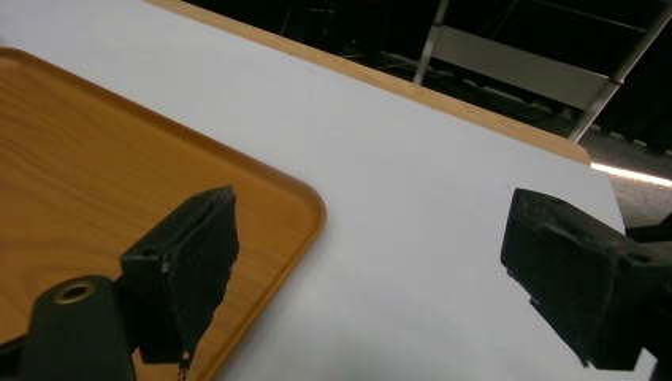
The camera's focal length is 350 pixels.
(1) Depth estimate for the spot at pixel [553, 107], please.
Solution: approx. 191.7 cm
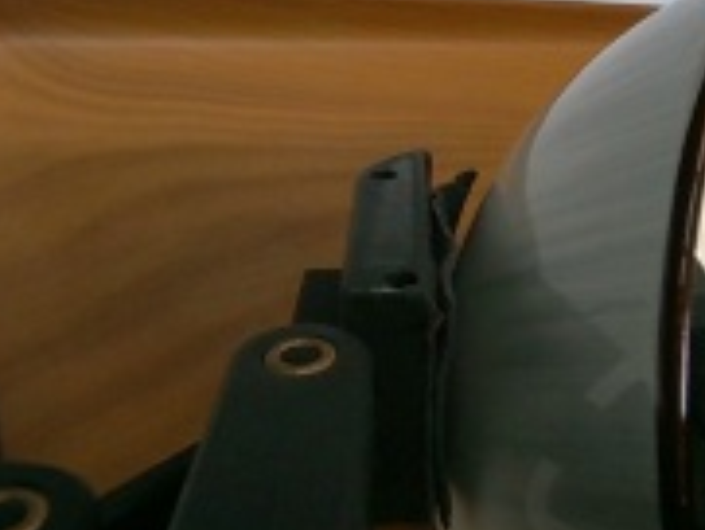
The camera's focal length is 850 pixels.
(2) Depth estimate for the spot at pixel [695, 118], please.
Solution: approx. 7.8 cm
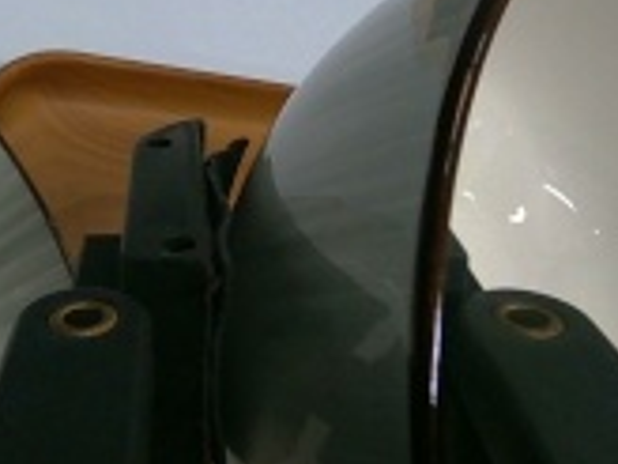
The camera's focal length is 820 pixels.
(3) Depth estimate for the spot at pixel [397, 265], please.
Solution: approx. 7.8 cm
